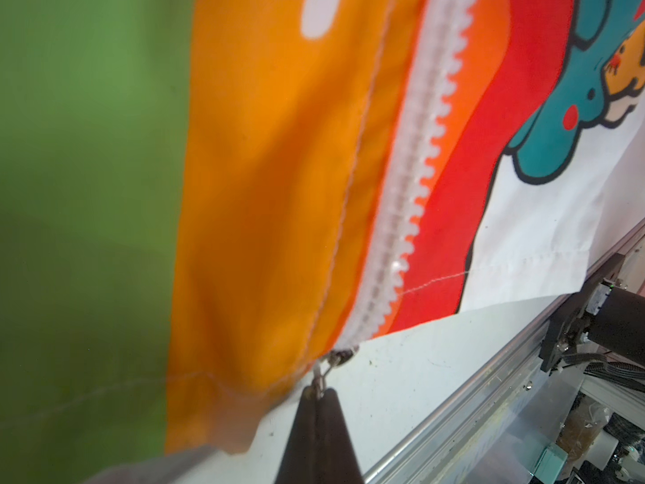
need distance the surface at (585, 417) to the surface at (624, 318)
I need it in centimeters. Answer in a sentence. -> The actual distance between the surface at (585, 417) and the surface at (624, 318) is close to 54cm.
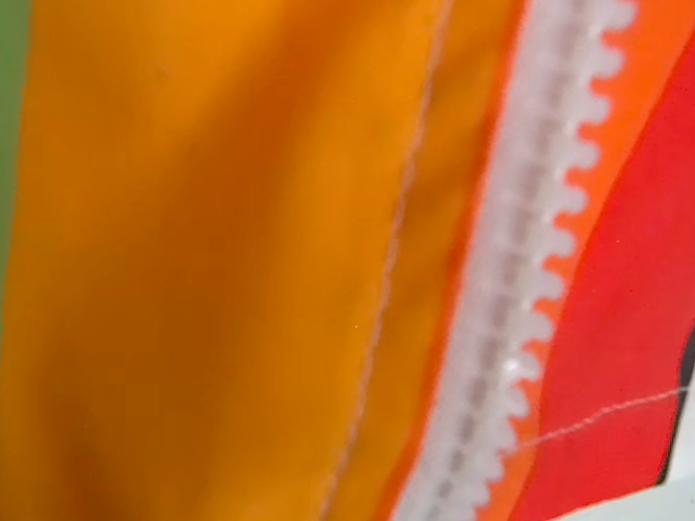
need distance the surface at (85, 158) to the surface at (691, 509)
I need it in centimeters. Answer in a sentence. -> The actual distance between the surface at (85, 158) and the surface at (691, 509) is close to 16cm.
